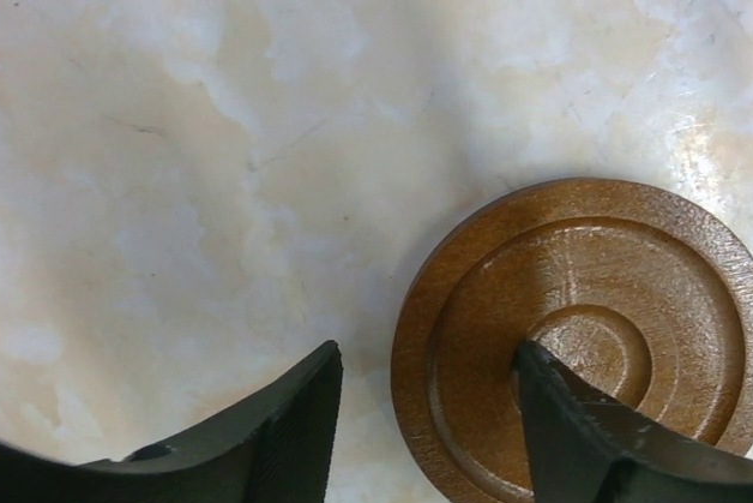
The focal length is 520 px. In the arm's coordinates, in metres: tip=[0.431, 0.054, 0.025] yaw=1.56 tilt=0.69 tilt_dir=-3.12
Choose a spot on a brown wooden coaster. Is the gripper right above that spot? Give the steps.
Brown wooden coaster: pixel (591, 267)
Spot straight below the gripper: (429, 355)
Offset right in the image ≈ 0.045 m
Offset up in the image ≈ 0.026 m
Image right, in the arm's axes = (cos(yaw), sin(yaw)) = (cos(1.56), sin(1.56)) = (0.011, 1.000)
Image up, in the arm's axes = (-sin(yaw), cos(yaw)) = (-1.000, 0.011)
Move = offset right × image right + offset up × image up = 0.045 × (0.011, 1.000) + 0.026 × (-1.000, 0.011) = (-0.026, 0.045) m
Target = tip + move = (0.431, 0.054) + (-0.026, 0.045) = (0.405, 0.099) m
Distance to move = √((-0.026)² + 0.045²) = 0.052 m
Lined up (within 0.02 m)? 0.052 ≥ 0.02, so no
